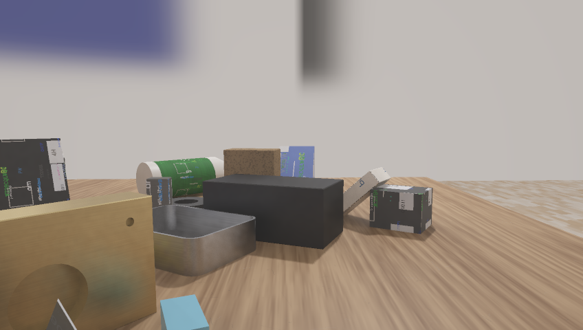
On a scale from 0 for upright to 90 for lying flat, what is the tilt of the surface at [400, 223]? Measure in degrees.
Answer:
0
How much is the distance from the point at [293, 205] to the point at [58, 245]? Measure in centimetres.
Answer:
23
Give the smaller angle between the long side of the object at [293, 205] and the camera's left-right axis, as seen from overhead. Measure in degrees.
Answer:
23
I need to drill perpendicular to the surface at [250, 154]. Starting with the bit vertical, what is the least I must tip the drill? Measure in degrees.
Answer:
89
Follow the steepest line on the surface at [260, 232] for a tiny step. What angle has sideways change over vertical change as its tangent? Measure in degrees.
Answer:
0
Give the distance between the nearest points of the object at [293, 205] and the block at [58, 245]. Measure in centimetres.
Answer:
16
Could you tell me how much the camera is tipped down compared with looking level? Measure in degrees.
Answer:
6
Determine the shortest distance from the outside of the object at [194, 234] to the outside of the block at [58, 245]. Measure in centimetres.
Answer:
5
